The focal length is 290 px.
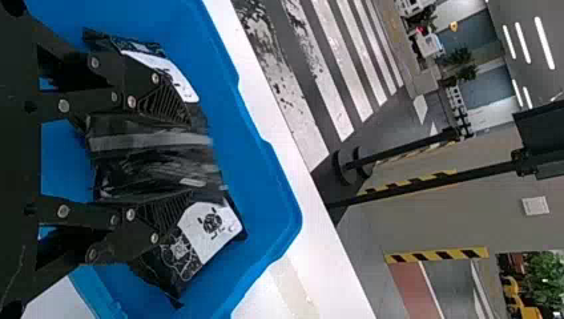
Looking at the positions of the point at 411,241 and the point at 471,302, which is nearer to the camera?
the point at 411,241

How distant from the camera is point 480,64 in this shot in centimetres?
960.3

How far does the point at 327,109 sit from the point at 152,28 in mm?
2331

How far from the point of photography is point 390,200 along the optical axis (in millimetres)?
2397

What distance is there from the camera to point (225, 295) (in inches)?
10.58

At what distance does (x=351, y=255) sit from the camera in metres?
2.181

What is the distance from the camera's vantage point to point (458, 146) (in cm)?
257.3

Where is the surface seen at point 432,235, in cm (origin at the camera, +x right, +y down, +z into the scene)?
(122.3, 63.1, 232.3)

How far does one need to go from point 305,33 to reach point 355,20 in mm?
1989

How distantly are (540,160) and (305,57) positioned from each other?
5.922 feet

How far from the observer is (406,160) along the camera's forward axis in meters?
2.828

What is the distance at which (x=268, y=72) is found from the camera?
1967 millimetres

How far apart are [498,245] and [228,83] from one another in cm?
253.5

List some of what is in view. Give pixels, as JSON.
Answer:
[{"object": "black packet", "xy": [156, 174]}]

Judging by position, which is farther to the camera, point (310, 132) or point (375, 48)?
point (375, 48)

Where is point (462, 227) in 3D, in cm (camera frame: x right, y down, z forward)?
(138.1, 53.5, 219.3)

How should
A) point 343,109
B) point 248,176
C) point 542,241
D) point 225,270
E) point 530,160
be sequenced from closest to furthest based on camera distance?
point 225,270 < point 248,176 < point 530,160 < point 542,241 < point 343,109

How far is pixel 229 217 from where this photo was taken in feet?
1.075
